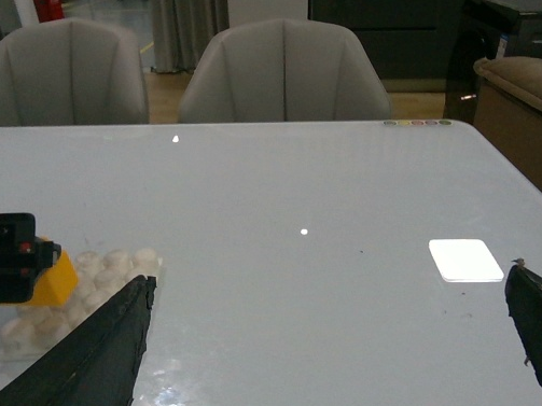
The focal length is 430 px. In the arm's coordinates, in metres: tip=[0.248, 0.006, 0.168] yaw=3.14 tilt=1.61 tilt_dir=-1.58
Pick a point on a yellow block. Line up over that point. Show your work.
Yellow block: at (47, 281)
Spot straight below the gripper: below the image
Offset right in the image: about -0.206 m
Offset up in the image: about 0.204 m
Image right, in the arm's axes = (cos(yaw), sin(yaw)) = (cos(3.14), sin(3.14)) = (-1.000, 0.002)
Image up, in the arm's axes = (-sin(yaw), cos(yaw)) = (-0.002, -1.000)
Move = offset right * image right + offset up * image up = -0.206 * (-1.000, 0.002) + 0.204 * (-0.002, -1.000) = (0.206, -0.204) m
Target = tip + move = (0.248, 0.006) + (0.206, -0.204) = (0.454, -0.198) m
Distance to move = sqrt(0.206^2 + (-0.204)^2) = 0.290 m
Lined up already (within 0.02 m)? 0.290 >= 0.02, so no
